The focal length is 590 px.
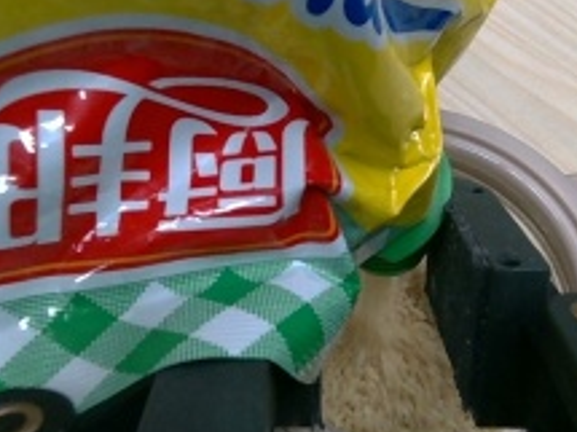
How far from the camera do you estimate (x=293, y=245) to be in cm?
6.9

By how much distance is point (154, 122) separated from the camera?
0.06 m

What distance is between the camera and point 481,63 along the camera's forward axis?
25.3cm

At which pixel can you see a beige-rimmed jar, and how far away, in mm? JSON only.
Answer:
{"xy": [548, 197], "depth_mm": 114}

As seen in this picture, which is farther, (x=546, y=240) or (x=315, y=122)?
(x=546, y=240)

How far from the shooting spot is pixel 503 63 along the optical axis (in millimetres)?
253

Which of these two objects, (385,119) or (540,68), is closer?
(385,119)

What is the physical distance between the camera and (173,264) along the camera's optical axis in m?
0.07

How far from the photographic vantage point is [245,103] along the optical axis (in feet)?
0.21

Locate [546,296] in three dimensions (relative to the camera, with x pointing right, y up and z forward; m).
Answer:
(0.032, -0.010, 0.071)

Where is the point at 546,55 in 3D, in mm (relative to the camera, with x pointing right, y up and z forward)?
(118, 74, 255)

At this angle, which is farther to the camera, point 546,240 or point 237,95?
point 546,240

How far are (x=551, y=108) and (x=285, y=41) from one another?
0.22m

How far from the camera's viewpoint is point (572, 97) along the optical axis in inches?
9.60

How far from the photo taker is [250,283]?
0.07m

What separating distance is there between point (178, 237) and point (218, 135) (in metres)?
0.01

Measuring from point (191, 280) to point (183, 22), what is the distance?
3.0cm
